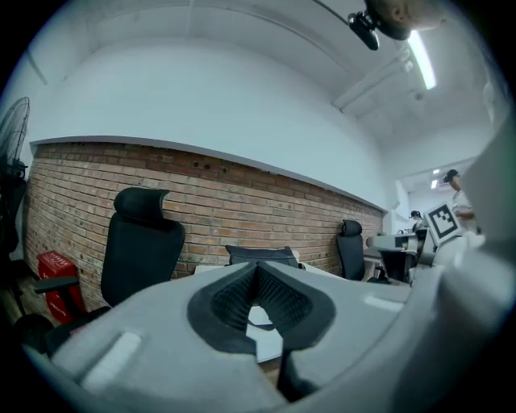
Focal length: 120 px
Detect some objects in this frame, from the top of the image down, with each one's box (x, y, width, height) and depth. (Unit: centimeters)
black office chair: [336, 219, 53, 64]; 101.8 cm
black office chair: [226, 245, 78, 24]; 42.0 cm

